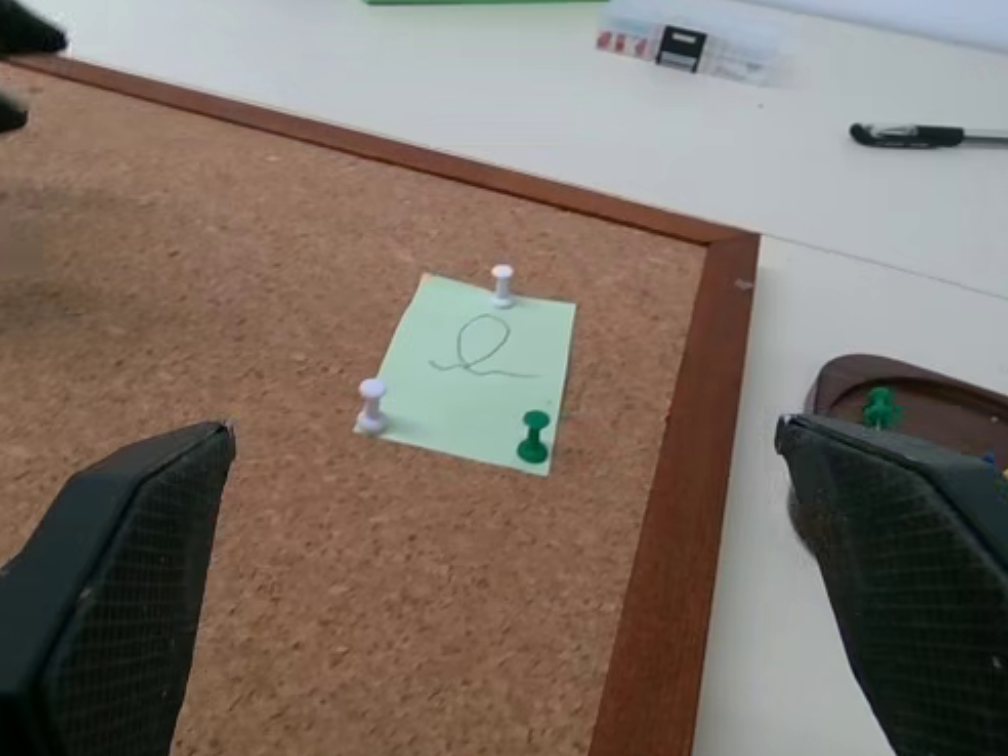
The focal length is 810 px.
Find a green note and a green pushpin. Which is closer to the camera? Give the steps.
Green note: pixel (470, 363), depth ≈ 22.7 cm
Green pushpin: pixel (533, 449), depth ≈ 20.3 cm
Depths: 20.3 < 22.7
Closer: green pushpin
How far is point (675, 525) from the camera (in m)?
0.19
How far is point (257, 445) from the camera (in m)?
0.20
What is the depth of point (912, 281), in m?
0.32
